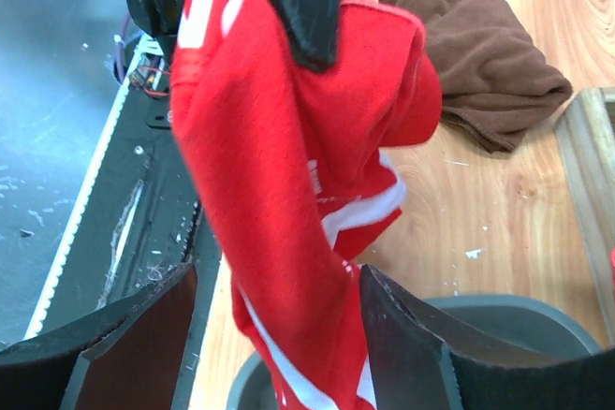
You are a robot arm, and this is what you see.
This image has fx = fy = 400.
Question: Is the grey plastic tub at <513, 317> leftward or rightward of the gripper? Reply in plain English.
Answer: The side of the gripper that the grey plastic tub at <513, 317> is on is the right.

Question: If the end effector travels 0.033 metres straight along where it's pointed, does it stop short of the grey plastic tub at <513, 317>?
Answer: Yes.

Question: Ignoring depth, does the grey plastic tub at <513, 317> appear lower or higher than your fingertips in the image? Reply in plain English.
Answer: In the image, the grey plastic tub at <513, 317> appears lower than the fingertips.

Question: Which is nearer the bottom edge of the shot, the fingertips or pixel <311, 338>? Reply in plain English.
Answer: Pixel <311, 338> is closer to the bottom edge than the fingertips.

